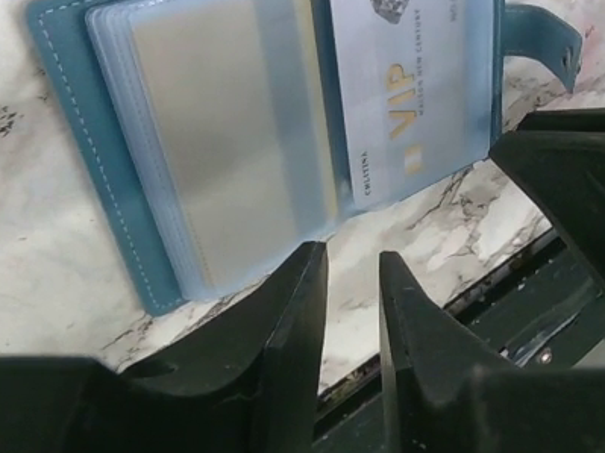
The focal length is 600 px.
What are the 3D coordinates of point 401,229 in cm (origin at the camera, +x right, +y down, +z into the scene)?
(4.3, 0.1, 25.3)

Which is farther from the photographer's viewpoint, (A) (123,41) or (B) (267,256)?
(B) (267,256)

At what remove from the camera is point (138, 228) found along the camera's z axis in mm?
182

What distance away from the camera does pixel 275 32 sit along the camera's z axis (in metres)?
0.168

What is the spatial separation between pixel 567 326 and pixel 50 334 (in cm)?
31.7

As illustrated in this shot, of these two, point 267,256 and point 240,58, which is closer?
point 240,58

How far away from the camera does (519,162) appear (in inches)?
8.12

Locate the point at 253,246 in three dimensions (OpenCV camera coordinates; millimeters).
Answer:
(-15, 6, 198)

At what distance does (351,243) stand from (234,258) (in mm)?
61

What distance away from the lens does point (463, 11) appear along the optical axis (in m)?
0.197

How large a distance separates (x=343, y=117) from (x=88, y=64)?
79 millimetres

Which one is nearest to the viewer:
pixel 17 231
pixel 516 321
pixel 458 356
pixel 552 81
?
pixel 458 356

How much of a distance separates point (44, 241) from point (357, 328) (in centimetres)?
14.0

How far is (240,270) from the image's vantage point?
19.9 cm

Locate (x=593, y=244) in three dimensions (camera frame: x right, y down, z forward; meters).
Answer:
(0.100, 0.006, 0.194)

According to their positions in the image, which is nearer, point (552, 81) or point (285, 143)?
point (285, 143)

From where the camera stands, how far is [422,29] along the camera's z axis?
7.55 inches

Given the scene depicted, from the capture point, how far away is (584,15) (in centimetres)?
25.2

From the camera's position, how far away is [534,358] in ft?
1.230

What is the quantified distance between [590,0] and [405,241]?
13.8 centimetres

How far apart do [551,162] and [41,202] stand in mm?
160

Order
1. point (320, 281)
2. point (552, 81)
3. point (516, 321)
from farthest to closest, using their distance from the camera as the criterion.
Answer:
point (516, 321) > point (552, 81) > point (320, 281)

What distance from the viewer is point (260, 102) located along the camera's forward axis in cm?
17.6
